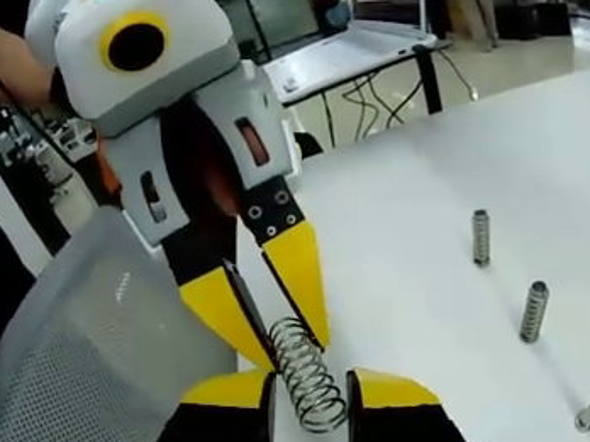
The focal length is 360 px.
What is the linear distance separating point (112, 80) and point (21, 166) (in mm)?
2710

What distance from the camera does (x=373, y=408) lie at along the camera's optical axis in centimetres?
8.0

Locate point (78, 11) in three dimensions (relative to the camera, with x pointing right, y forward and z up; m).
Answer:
(-0.080, 0.098, 0.077)

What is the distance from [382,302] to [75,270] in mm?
266

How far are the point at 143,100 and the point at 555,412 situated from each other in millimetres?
298

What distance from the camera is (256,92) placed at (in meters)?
0.152

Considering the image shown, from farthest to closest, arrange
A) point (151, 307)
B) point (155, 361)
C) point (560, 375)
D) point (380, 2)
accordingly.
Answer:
point (380, 2) → point (151, 307) → point (155, 361) → point (560, 375)

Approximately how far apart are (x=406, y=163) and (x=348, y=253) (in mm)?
190

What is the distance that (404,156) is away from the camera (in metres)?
0.508

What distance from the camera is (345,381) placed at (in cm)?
25.5

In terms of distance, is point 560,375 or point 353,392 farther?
point 560,375

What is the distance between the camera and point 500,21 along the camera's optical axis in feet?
11.851

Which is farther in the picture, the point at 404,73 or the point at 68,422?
the point at 404,73

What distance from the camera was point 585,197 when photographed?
0.303m

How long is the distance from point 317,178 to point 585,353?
428 millimetres

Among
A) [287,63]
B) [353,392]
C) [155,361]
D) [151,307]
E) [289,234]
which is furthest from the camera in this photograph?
[287,63]

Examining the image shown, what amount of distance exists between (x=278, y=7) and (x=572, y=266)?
584.8 cm

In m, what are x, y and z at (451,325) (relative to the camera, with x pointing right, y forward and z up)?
(0.125, 0.259, -0.084)

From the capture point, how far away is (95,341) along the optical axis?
0.807 feet

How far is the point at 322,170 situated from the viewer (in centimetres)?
55.8

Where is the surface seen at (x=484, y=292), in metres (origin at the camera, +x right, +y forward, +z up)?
(0.161, 0.272, -0.061)

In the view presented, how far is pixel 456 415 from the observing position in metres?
0.199

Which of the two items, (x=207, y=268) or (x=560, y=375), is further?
(x=560, y=375)
